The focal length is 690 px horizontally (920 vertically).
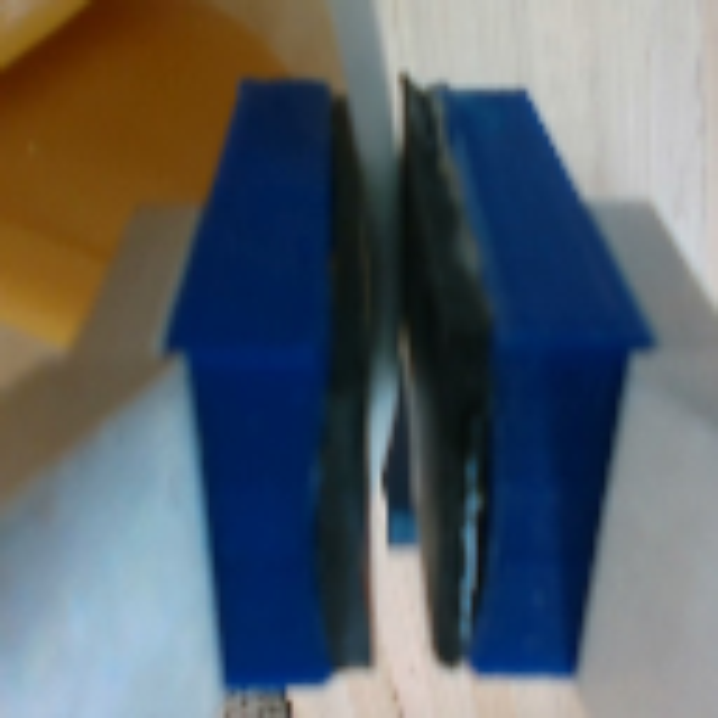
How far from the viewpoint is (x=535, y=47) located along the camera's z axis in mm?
409

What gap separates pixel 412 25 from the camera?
40.5 cm

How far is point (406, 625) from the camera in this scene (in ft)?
1.82

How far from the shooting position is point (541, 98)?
0.42 meters

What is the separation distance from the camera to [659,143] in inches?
17.02

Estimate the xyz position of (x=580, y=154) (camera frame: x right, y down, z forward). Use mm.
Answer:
(137, -95, 434)

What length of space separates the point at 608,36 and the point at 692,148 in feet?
0.26

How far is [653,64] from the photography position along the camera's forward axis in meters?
0.41

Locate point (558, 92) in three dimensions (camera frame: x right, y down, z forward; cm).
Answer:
(11.9, -11.9, 42.0)

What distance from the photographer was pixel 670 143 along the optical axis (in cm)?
43.3

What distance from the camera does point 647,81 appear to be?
0.42 metres

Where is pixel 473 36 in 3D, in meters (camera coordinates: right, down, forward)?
(0.066, -0.140, 0.406)

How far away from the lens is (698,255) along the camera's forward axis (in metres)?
0.46
